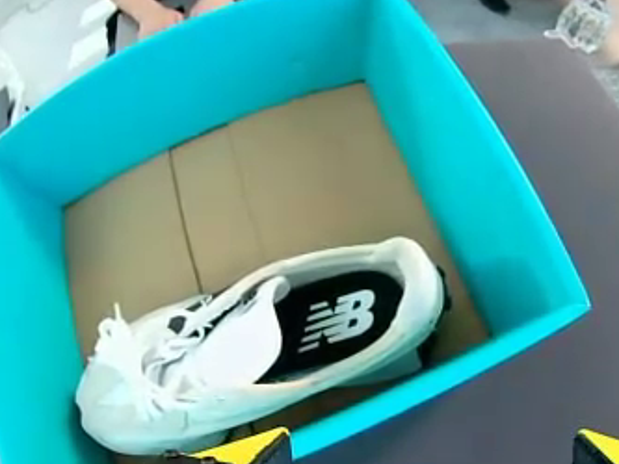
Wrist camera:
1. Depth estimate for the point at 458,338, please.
around 28.8 cm
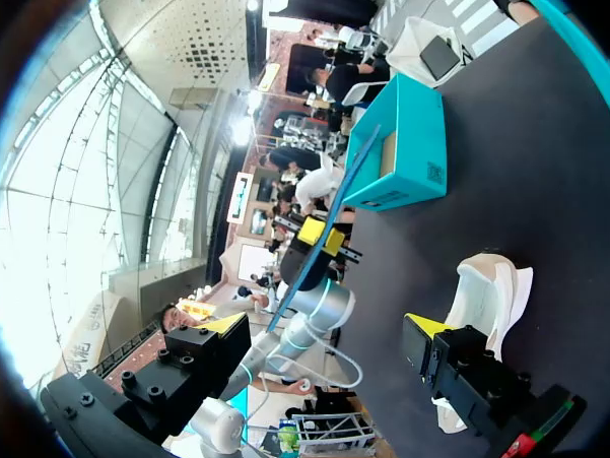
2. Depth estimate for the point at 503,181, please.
around 23.0 cm
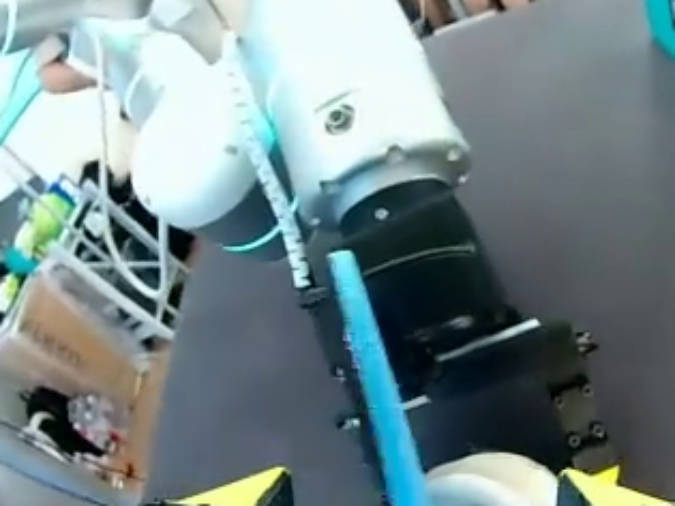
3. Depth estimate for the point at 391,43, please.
around 22.1 cm
